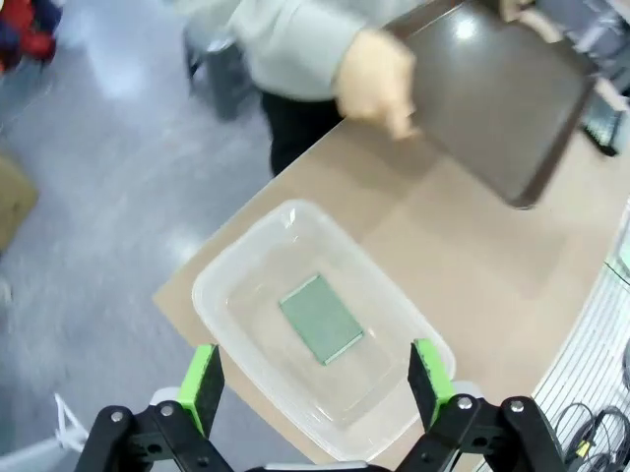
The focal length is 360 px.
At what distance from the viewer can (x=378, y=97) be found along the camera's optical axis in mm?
336

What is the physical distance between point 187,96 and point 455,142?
5.045 feet

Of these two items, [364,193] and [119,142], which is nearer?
[364,193]

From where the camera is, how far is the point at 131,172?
4.828 feet

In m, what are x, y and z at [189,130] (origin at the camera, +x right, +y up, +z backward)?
(-0.589, 0.514, -1.533)

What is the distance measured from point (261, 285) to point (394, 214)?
9.59 inches

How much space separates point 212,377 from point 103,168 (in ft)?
5.60

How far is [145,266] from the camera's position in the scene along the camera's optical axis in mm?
1376

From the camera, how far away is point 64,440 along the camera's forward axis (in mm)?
1015

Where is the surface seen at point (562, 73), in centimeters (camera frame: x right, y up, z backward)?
(40.1, 27.2, -43.1)

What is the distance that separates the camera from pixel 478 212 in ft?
1.92

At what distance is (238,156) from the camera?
1.51 m

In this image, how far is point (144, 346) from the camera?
4.257 ft

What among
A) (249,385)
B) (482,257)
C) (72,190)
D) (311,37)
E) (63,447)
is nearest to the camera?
(311,37)

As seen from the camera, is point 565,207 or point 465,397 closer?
point 465,397

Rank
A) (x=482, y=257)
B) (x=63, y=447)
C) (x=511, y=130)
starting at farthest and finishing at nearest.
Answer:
(x=63, y=447) → (x=482, y=257) → (x=511, y=130)

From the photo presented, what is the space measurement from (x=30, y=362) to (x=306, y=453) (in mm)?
1549

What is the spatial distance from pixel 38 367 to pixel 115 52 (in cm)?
174.6

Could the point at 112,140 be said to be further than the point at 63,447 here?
Yes

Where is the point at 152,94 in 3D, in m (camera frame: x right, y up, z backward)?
(-0.833, 0.741, -1.572)

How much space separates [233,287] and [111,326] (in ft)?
3.65

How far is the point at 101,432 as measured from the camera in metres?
0.08

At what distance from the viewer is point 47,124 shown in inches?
59.73
